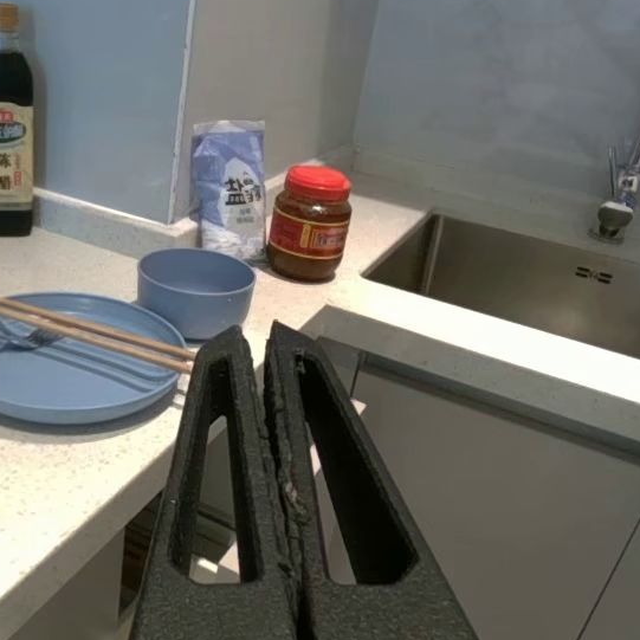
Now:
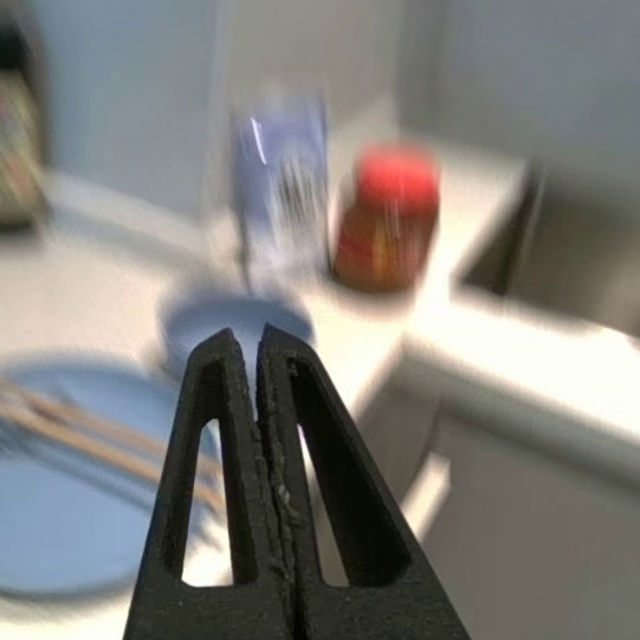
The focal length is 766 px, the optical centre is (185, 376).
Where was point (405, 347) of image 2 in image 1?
[331, 312]
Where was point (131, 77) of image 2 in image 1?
[114, 100]
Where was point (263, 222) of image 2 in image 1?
[215, 216]
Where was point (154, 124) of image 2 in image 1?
[130, 137]
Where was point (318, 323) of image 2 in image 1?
[260, 290]
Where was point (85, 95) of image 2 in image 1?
[76, 115]
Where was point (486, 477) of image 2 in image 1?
[397, 422]
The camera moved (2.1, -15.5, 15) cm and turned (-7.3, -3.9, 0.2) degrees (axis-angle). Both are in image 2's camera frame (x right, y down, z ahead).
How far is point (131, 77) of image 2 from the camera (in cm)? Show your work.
Same point in image 1: (114, 100)
Lens distortion: small
Without the rotation = (114, 100) rotated by (7.3, 3.9, -0.2) degrees = (163, -15)
Shift in y = -15 − 77 = -92 px
Pixels from centre = -15 − 376 = -391 px
Depth = (focal length × move down − pixels from centre × move ahead) / shift = (766 × (-15.5) − (-391) × 15) / (-92) = (-11873 − (-5865)) / (-92) = -6008 / (-92) = 65.3 cm
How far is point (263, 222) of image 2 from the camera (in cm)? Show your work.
Same point in image 1: (215, 216)
Lens distortion: small
Without the rotation = (215, 216) rotated by (7.3, 3.9, -0.2) degrees = (269, 109)
Shift in y = 109 − 222 = -113 px
Pixels from centre = 109 − 376 = -267 px
Depth = (focal length × move down − pixels from centre × move ahead) / shift = (766 × (-15.5) − (-267) × 15) / (-113) = (-11873 − (-4005)) / (-113) = -7868 / (-113) = 69.6 cm
